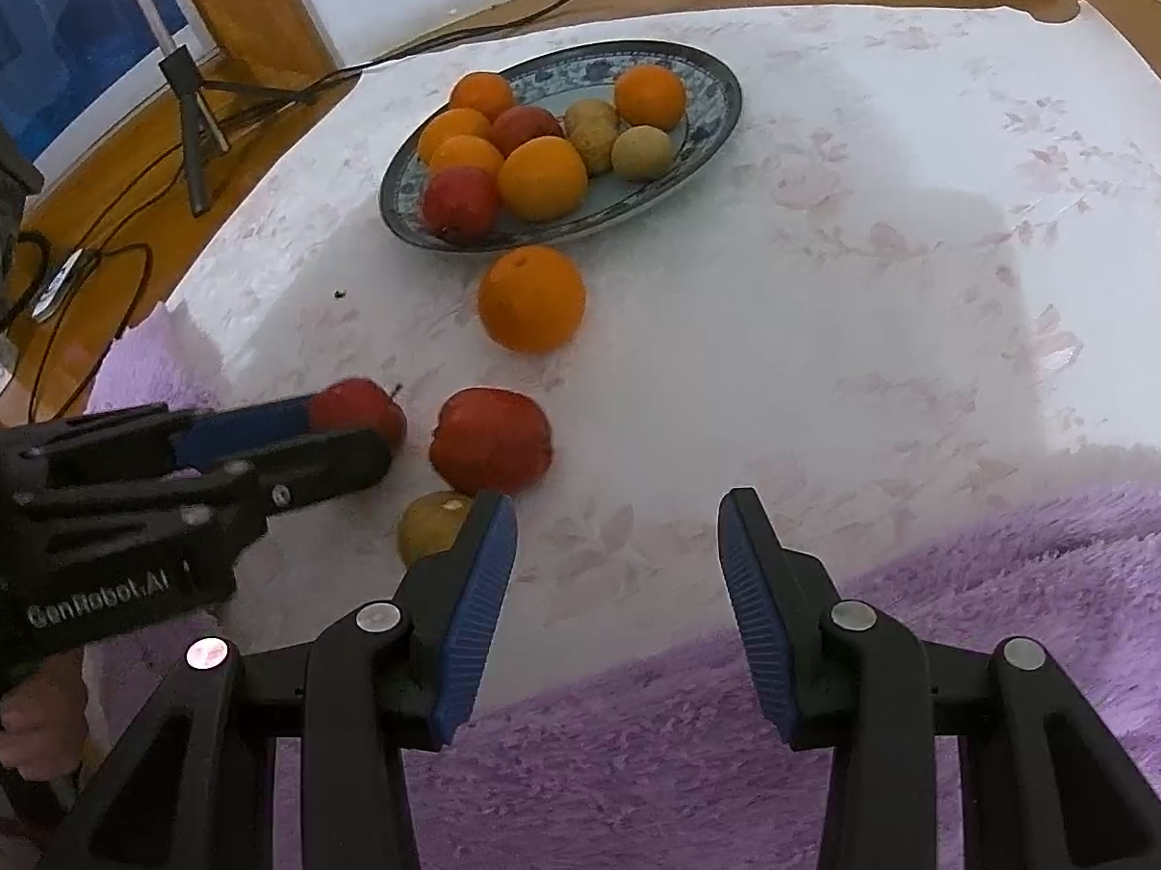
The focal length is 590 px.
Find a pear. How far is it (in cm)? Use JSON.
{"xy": [431, 524], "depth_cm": 14.4}
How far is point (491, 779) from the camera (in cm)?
9.6
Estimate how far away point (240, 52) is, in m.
0.437
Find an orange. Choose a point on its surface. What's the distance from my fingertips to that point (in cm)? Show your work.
Where the fingertips would meet: pixel (624, 516), depth ~ 12.9 cm
Orange: pixel (531, 298), depth ~ 18.1 cm
Forward = object depth - fingertip depth = 18.1 - 12.9 = 5.2 cm
Right of the fingertips ~ -2.8 cm
Down from the fingertips ~ -5.3 cm
Straight-line distance = sqrt(forward**2 + right**2 + down**2) = sqrt(5.2**2 + (-2.8)**2 + (-5.3)**2) = 7.9 cm
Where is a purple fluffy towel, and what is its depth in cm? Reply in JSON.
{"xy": [1051, 621], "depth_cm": 8.9}
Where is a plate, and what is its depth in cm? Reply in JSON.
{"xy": [714, 120], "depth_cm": 24.4}
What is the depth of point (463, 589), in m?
0.085
